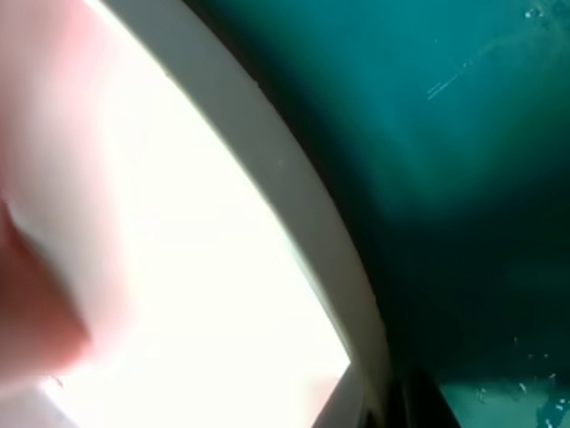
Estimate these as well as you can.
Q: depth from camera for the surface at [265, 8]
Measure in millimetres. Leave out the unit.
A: 85
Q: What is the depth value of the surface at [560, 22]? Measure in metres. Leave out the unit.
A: 0.061
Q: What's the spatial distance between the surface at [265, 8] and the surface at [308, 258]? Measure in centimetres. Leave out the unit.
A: 3.7
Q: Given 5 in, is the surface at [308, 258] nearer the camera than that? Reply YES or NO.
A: YES
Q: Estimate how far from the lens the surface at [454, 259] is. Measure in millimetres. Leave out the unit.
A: 86
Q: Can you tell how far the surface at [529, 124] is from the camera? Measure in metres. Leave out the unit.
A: 0.069
